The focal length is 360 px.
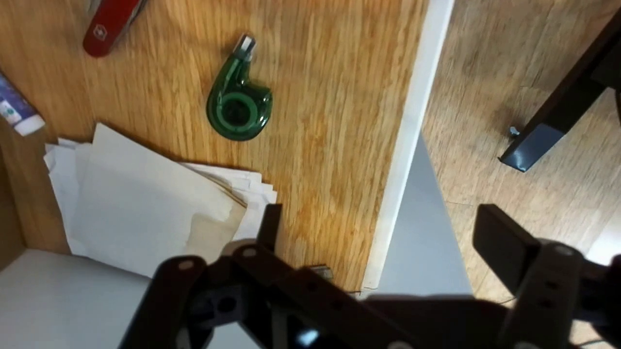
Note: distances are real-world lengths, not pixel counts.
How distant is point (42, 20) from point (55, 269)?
0.271 meters

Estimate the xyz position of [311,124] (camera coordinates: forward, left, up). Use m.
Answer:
(0.299, 0.001, 0.044)

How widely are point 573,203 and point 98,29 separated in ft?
4.165

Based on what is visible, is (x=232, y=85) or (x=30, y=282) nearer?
(x=232, y=85)

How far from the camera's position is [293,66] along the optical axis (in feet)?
0.909

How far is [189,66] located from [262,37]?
0.066 metres

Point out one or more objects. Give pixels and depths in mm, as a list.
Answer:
- red pocket knife (109,24): 265 mm
- purple-and-white tube (19,109): 314 mm
- shelf (335,146): 305 mm

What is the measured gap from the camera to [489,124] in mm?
998

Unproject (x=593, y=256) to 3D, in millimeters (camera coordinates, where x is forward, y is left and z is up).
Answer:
(1172, -922, -262)

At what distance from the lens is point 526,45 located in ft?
2.919

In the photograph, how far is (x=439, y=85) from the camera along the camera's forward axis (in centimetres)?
96.9

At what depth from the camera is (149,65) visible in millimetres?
293

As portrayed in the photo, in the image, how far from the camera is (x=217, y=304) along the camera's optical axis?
113mm

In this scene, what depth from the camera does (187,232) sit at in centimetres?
35.9

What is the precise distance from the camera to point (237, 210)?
33.8 cm

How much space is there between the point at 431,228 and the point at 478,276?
0.919 m

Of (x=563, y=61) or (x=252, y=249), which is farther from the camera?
(x=563, y=61)

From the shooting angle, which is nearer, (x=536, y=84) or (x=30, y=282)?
(x=30, y=282)
